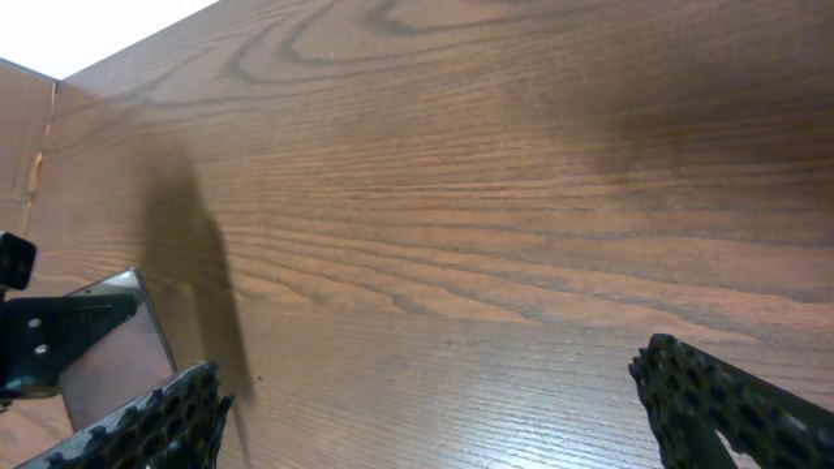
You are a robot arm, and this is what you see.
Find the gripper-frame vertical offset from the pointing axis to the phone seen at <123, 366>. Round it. The up/down offset of the phone seen at <123, 366> from the tool axis, in the gripper's own frame, is 6 inches down.
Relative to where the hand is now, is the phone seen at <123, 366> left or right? To center on the phone seen at <123, 366>, the arm must translate left.
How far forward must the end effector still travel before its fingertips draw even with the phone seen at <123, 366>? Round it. Along the tool axis, the phone seen at <123, 366> sits beyond the tool tip by 7 inches.
